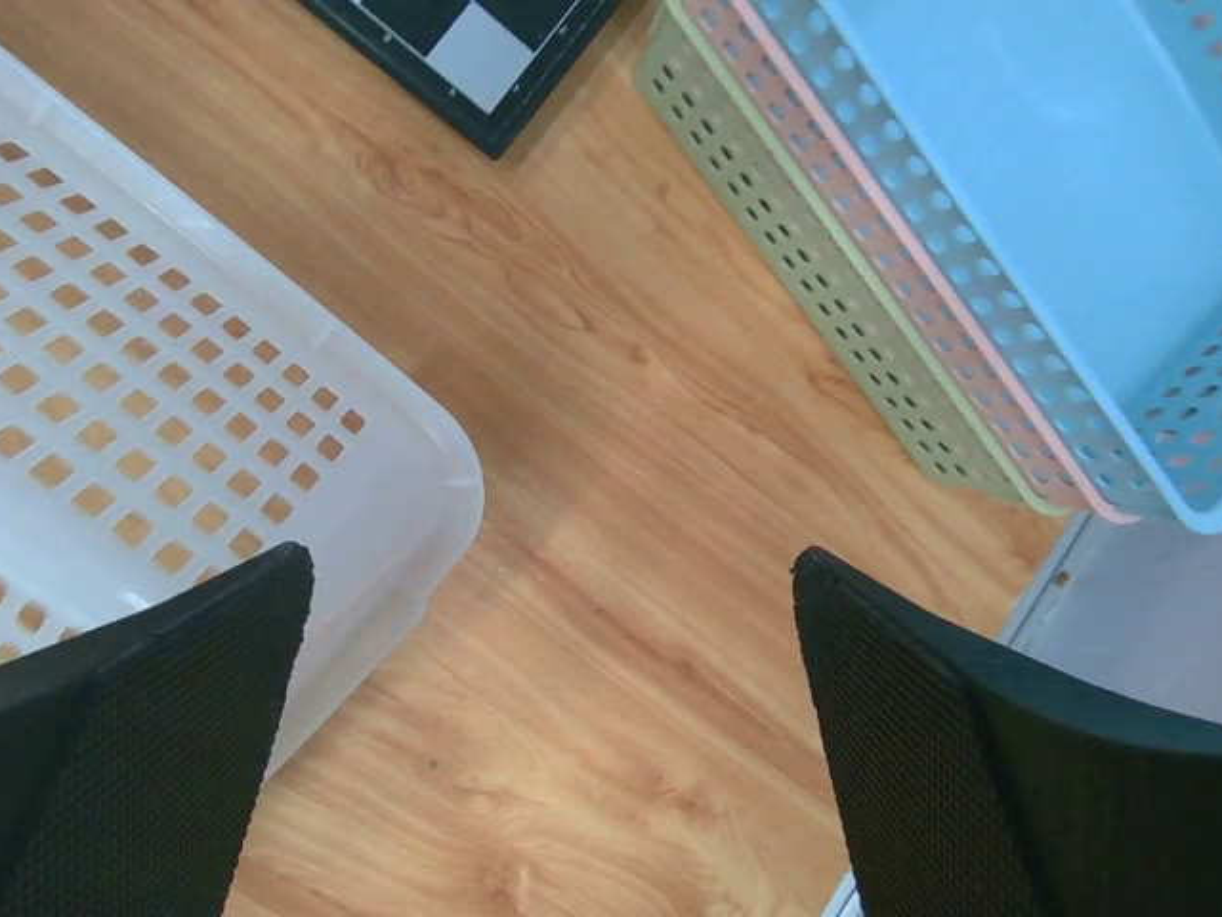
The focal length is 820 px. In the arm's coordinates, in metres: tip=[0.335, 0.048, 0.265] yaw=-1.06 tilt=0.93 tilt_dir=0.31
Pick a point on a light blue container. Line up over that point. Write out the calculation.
Light blue container: at (1133, 151)
Going straight down, the gripper lands at: (436, 512)
Error right in the picture ≈ 0.321 m
Error up in the picture ≈ 0.174 m
Picture right, in the arm's axes = (cos(yaw), sin(yaw)) = (cos(-1.06), sin(-1.06)) = (0.489, -0.872)
Picture up, in the arm's axes = (-sin(yaw), cos(yaw)) = (0.872, 0.489)
Move = error right × picture right + error up × picture up = 0.321 × (0.489, -0.872) + 0.174 × (0.872, 0.489) = (0.309, -0.195) m
Target = tip + move = (0.335, 0.048) + (0.309, -0.195) = (0.644, -0.147) m
Length of the move = √(0.309² + (-0.195)²) = 0.365 m
Lined up before moving (within 0.02 m)? 0.365 ≥ 0.02, so no
